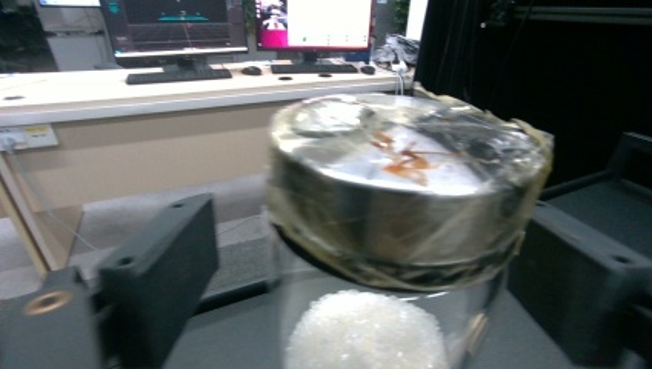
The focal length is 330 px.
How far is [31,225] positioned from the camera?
1279 millimetres

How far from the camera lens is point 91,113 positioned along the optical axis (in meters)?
1.176

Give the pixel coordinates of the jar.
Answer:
(408, 200)

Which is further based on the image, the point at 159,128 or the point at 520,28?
the point at 159,128

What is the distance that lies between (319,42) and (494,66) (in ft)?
2.964

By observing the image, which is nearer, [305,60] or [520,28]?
[520,28]

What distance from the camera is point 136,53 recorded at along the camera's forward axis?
1.586 metres

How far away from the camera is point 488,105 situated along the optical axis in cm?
125.0

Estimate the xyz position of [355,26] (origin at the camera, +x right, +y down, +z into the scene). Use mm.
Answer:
(154, -821, 1727)

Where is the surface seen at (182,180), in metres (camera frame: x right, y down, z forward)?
(-0.632, -0.020, 1.465)

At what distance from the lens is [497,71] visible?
1168mm

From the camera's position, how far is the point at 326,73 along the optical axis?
169.5cm

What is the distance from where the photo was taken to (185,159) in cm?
142.8

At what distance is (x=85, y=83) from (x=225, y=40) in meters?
0.669

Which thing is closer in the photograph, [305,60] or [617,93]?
[617,93]

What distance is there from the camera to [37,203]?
1258 mm

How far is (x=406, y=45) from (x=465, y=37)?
0.759 metres

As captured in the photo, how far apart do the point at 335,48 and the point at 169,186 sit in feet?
3.553
